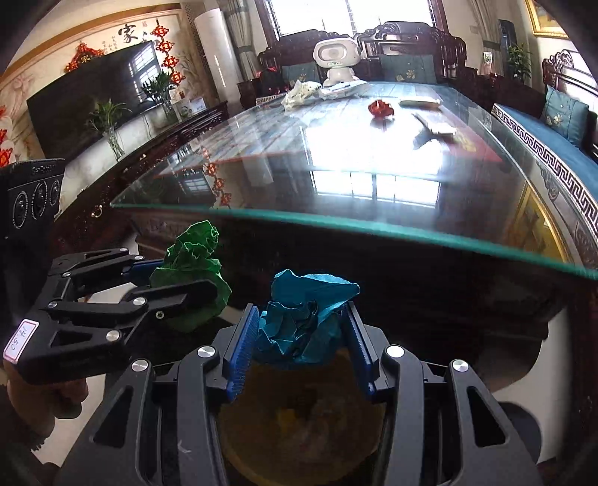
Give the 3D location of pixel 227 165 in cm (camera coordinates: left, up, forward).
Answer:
(12.0, 14.7, 36.3)

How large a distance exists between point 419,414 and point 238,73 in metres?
2.92

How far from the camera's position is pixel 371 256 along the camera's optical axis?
0.639 ft

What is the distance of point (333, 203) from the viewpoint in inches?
8.54

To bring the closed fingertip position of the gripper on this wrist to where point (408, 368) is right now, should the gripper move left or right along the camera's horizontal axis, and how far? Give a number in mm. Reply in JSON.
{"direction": "right", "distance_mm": 38}

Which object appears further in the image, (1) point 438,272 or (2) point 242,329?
(1) point 438,272

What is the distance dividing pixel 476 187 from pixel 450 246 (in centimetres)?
10.8

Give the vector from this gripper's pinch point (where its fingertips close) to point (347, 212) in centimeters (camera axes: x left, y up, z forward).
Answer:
(-4.4, 7.1, 7.4)

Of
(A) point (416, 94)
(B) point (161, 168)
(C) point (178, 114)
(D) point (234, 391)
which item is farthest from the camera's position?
(C) point (178, 114)

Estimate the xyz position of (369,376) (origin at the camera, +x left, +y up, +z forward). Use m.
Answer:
(-0.025, -0.044, 0.069)

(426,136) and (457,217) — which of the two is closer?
(457,217)

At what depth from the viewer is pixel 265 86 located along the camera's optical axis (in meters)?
1.77

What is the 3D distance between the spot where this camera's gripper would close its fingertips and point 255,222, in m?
0.13

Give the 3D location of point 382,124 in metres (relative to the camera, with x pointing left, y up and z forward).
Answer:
(-0.162, 0.241, 0.368)

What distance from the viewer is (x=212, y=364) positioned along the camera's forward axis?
72 mm

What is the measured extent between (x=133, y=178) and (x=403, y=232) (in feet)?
5.28

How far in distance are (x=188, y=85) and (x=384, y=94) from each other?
235.5 cm

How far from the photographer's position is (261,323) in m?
0.12

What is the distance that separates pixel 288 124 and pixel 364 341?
20.23 inches

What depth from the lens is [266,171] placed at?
303mm

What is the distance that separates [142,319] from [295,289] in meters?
0.08

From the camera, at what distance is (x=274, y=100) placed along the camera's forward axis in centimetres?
92.5

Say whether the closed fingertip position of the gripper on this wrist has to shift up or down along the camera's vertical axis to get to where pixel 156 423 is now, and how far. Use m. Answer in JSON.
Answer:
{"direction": "down", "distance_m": 0.020}

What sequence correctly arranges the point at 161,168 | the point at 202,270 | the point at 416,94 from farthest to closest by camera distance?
1. the point at 416,94
2. the point at 161,168
3. the point at 202,270

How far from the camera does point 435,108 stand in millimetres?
435

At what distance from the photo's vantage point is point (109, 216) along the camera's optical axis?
1118mm
